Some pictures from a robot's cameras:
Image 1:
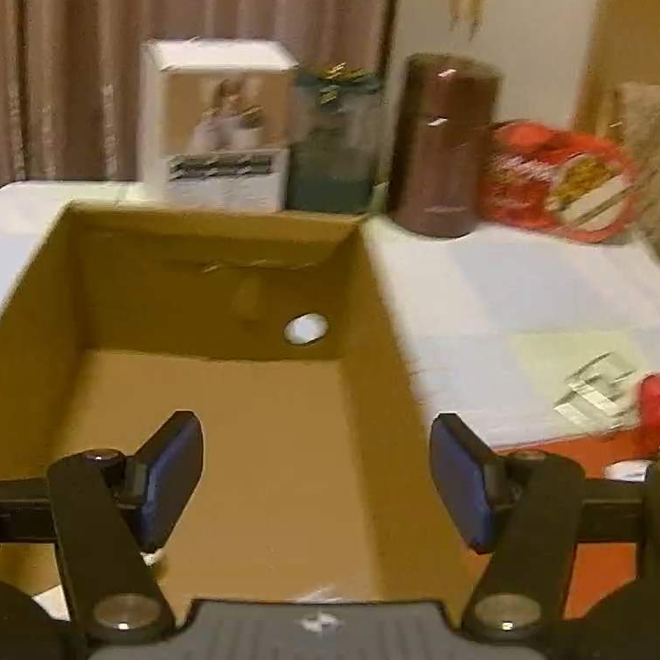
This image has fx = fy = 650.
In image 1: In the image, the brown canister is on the right.
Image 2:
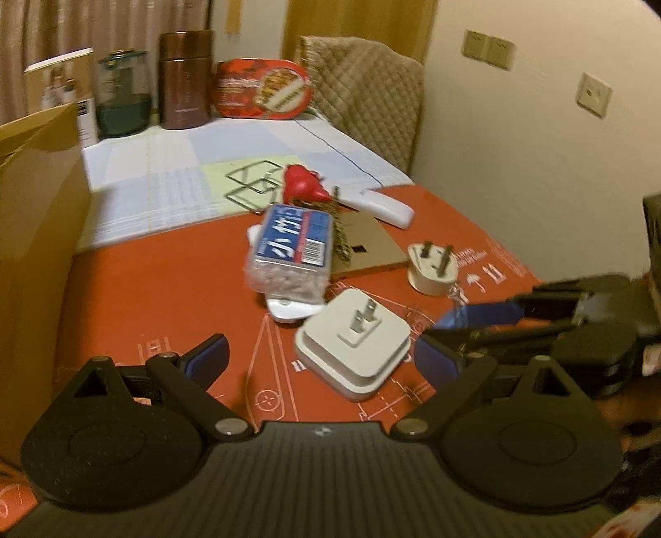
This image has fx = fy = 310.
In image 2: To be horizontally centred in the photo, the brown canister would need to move right.
